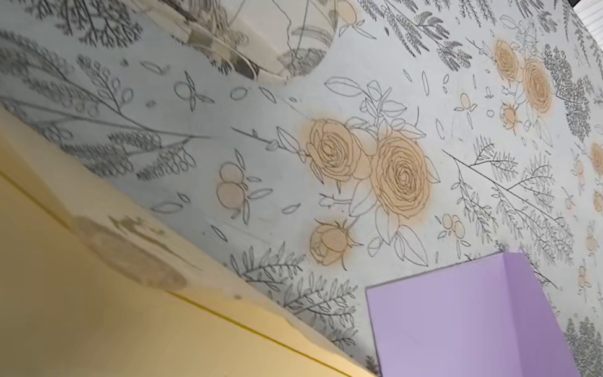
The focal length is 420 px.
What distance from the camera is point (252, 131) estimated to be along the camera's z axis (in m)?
0.173

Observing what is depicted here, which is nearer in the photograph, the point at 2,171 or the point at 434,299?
the point at 2,171

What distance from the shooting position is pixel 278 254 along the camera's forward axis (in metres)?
0.167

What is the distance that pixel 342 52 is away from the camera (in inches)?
8.07

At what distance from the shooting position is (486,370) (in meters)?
0.212

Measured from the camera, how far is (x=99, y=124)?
0.484ft

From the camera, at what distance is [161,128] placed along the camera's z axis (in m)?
0.156

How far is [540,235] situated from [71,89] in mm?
269

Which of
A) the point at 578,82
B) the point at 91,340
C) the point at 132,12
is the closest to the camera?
the point at 91,340

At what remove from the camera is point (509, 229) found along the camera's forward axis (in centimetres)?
24.9

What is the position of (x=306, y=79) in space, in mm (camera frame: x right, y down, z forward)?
(5, -43, 192)

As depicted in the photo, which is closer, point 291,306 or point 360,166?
point 291,306

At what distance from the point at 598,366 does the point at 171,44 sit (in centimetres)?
34.7

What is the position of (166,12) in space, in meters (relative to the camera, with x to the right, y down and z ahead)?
(-0.039, -0.049, 0.147)

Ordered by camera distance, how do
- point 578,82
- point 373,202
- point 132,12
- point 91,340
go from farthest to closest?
point 578,82
point 373,202
point 132,12
point 91,340

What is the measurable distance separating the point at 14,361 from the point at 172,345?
0.038 m

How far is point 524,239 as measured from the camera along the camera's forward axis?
0.257 m

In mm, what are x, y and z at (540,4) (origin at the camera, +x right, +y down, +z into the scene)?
(195, -140, 327)

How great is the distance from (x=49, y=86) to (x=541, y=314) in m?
0.259

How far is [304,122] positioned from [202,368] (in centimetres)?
9.9

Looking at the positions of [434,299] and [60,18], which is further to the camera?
[434,299]

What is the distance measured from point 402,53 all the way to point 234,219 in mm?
128

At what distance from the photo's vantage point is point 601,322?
0.965ft
